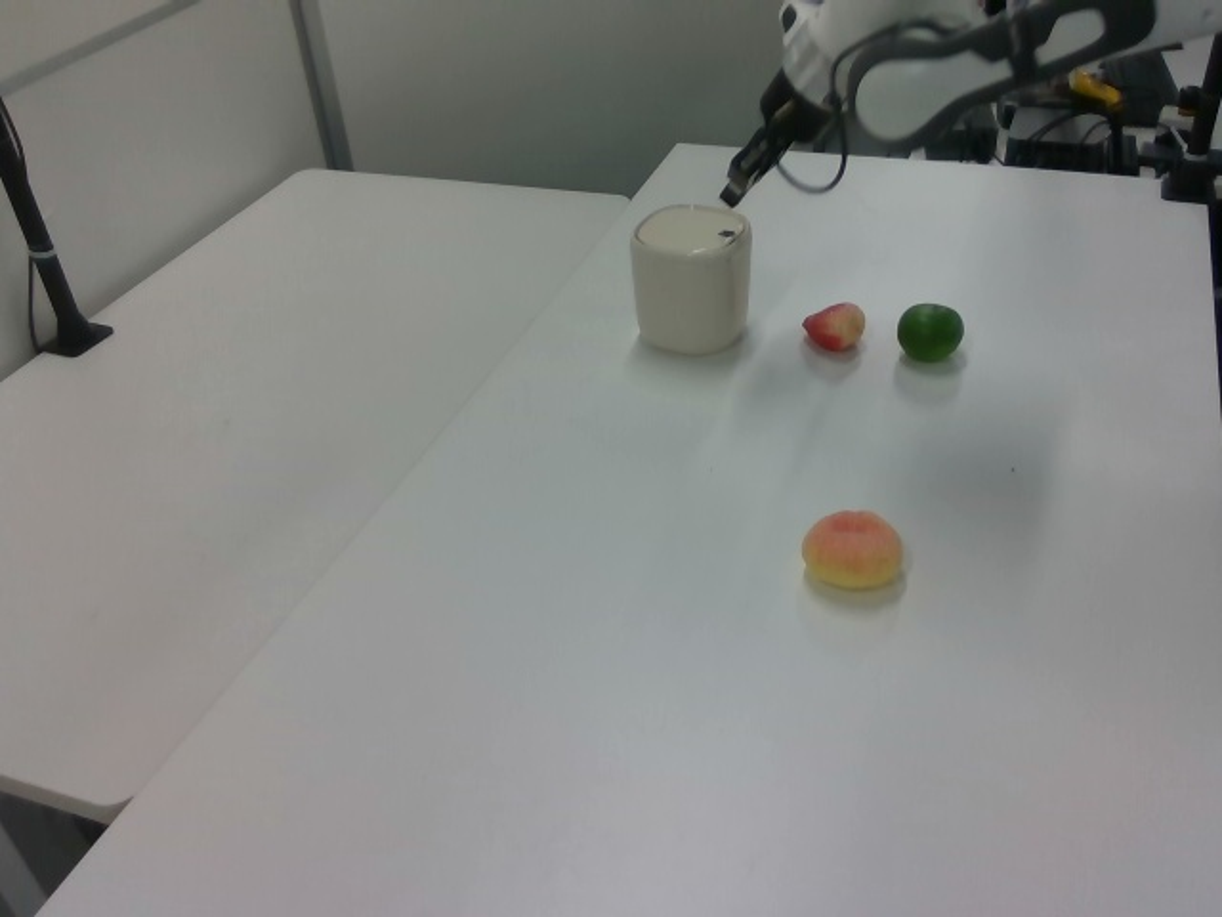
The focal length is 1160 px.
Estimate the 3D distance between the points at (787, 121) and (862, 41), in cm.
11.6
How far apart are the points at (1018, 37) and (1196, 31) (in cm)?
13.5
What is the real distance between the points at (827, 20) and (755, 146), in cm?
15.1
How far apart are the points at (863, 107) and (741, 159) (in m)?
0.201
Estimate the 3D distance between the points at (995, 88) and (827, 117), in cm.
23.0
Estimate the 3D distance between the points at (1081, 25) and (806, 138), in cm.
32.4
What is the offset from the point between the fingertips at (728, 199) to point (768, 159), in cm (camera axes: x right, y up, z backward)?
3.5, 2.5, 7.9
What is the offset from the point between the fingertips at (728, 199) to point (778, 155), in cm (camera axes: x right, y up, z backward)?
4.4, 2.7, 8.7
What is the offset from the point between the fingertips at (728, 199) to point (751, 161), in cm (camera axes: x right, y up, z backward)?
1.3, 1.6, 10.6
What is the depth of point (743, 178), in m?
1.231
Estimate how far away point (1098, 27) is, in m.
0.915
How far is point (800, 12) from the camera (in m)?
1.161
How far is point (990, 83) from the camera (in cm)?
97.0
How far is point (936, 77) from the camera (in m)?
0.985
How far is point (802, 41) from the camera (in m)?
1.131
